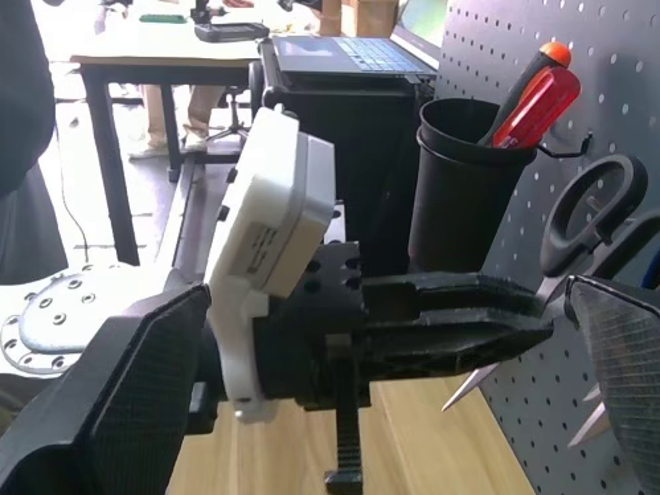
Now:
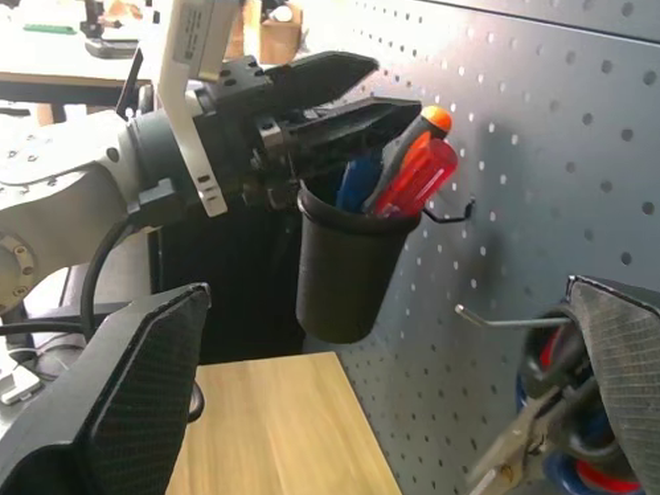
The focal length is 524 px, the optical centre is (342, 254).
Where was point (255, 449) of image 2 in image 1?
hidden
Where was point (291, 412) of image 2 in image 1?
hidden
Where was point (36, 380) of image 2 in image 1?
hidden
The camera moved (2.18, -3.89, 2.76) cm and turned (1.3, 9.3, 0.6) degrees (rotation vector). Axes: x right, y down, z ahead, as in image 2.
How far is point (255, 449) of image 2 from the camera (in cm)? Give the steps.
In image 1: hidden, so can't triangulate
Depth ≈ 50.0 cm
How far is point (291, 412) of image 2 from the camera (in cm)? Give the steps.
In image 1: hidden, so can't triangulate
Depth ≈ 54.6 cm
